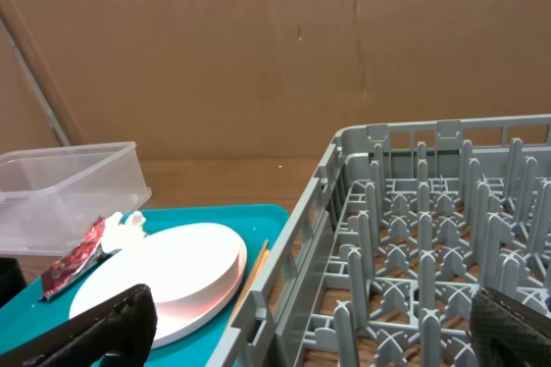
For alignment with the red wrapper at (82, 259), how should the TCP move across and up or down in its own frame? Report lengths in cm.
left by 29.5 centimeters / down by 19.2 centimeters

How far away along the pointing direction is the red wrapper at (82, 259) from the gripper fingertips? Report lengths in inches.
10.5 inches

